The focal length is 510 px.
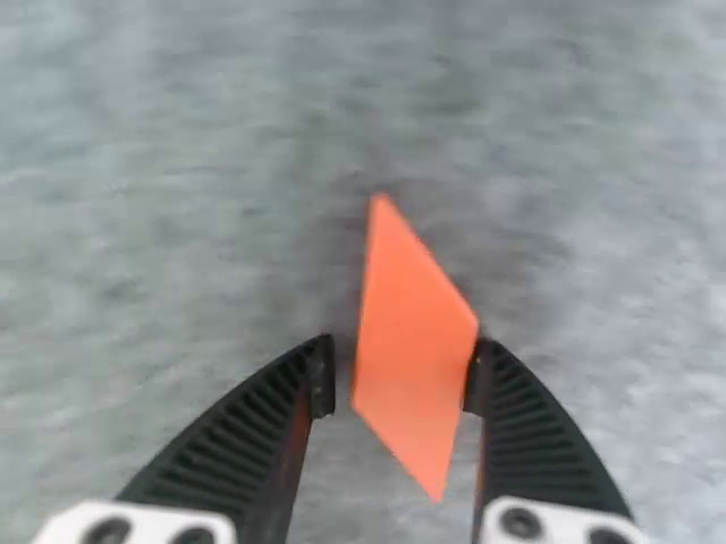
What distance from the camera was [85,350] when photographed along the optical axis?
0.406 feet

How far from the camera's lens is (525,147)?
11.5cm

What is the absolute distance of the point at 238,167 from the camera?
11.3 centimetres

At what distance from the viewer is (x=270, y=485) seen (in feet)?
0.279

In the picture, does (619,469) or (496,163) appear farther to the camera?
(619,469)

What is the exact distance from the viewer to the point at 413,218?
119mm

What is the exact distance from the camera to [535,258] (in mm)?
123

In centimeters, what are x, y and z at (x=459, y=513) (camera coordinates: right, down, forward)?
(2.8, 6.8, 14.2)

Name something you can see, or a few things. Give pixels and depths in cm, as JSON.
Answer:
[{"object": "orange parallelogram", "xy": [411, 339], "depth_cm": 11.6}]

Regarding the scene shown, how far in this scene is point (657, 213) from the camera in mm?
121

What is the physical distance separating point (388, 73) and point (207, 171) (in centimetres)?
4.5

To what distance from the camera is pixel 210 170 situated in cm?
11.3

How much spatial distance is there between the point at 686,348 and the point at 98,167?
0.482ft

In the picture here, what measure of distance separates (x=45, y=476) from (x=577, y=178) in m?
0.150

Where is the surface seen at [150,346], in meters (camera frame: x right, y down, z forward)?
(-0.050, 0.019, 0.124)

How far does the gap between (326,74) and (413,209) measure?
0.035 metres

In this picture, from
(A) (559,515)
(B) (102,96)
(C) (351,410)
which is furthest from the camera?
(C) (351,410)

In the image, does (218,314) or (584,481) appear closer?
(584,481)
